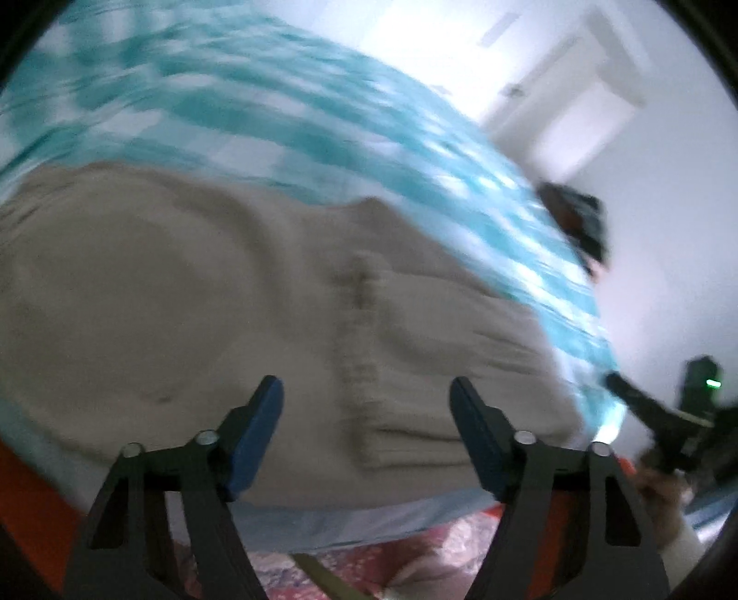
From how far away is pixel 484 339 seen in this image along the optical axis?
0.271 meters

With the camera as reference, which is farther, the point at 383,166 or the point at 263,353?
the point at 383,166

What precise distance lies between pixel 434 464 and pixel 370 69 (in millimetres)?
1194

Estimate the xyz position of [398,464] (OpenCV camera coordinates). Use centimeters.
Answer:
(2.1, 9.9, 15.6)

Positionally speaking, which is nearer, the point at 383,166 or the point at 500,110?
the point at 383,166

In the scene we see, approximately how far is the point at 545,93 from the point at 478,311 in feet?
9.943

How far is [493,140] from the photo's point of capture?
94.27 inches

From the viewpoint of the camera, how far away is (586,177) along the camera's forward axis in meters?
1.758

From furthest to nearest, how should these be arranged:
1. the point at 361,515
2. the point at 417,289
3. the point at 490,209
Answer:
the point at 490,209, the point at 417,289, the point at 361,515

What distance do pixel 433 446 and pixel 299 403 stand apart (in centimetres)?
9.8

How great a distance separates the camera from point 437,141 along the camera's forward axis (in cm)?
61.2

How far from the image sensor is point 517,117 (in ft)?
6.884

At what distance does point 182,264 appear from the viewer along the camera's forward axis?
0.152 meters

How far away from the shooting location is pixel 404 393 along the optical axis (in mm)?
192

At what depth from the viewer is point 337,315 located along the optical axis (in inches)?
7.96

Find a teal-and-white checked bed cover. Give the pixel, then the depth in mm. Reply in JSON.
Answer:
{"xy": [257, 106], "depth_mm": 313}

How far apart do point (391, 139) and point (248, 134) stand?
286 mm

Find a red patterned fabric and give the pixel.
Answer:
(416, 549)

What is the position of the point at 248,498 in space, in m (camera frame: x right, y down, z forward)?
(-0.061, 0.101, 0.114)
